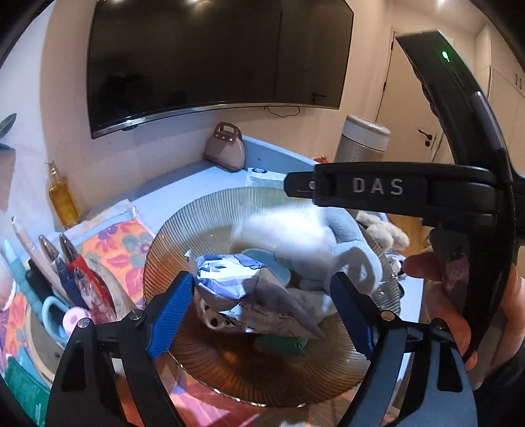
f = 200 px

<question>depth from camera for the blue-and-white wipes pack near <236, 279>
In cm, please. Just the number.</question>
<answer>12.5</answer>
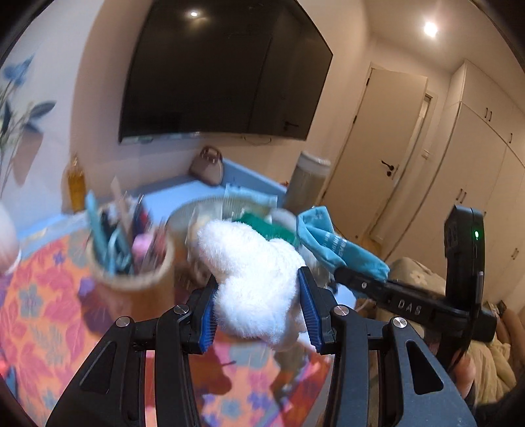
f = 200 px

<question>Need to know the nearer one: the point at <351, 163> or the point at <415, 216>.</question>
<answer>point at <415, 216></answer>
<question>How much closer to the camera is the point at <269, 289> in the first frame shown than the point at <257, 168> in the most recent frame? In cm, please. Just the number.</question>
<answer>83.4</answer>
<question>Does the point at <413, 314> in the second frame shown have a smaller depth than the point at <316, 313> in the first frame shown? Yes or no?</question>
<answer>Yes</answer>
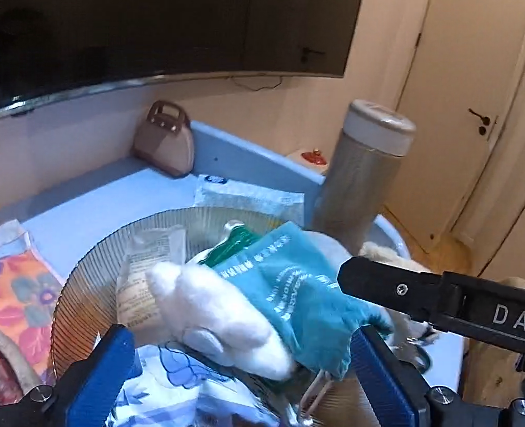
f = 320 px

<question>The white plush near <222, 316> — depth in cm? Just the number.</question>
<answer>14.9</answer>
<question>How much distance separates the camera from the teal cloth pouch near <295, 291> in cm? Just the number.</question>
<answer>21.7</answer>
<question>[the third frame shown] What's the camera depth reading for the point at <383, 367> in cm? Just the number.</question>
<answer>8.6</answer>
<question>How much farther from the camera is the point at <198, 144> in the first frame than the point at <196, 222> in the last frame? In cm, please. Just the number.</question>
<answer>16.1</answer>
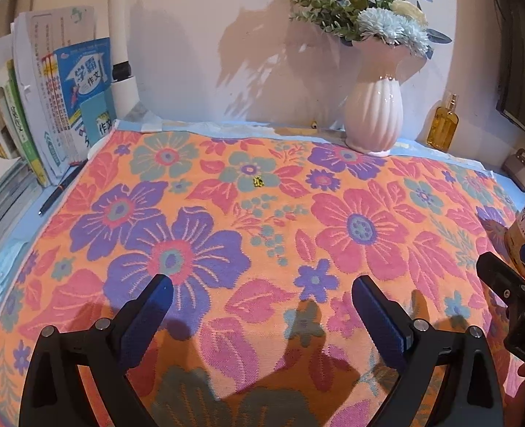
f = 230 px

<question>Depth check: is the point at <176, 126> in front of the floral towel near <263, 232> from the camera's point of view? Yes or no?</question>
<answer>No</answer>
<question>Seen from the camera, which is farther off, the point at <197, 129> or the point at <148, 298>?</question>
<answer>point at <197, 129></answer>
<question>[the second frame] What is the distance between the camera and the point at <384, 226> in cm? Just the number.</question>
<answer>214.2</answer>
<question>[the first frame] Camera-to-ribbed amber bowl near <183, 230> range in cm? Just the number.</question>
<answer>23.1</answer>
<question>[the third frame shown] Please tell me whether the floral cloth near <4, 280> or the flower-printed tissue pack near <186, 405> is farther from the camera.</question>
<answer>floral cloth</answer>
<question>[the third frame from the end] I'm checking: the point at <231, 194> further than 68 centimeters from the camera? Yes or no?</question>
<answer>No</answer>
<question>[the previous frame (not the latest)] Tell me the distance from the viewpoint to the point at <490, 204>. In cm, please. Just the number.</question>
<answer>187.6</answer>
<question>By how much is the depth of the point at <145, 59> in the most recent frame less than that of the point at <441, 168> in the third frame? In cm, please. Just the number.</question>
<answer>162.2</answer>
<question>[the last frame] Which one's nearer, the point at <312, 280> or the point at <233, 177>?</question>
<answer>point at <312, 280></answer>
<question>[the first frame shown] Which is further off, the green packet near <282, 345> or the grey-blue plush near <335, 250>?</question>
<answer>grey-blue plush</answer>
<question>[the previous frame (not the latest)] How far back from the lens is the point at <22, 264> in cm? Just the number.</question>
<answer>25.8</answer>
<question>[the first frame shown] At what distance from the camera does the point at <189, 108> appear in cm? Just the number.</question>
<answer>29.2</answer>
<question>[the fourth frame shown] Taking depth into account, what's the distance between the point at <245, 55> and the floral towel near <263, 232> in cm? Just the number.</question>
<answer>30.9</answer>
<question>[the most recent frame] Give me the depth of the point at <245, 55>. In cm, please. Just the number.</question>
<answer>31.2</answer>
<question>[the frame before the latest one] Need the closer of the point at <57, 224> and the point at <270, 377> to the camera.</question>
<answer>point at <270, 377></answer>
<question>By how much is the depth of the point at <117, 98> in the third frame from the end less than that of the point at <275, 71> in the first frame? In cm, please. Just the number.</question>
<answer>10.2</answer>
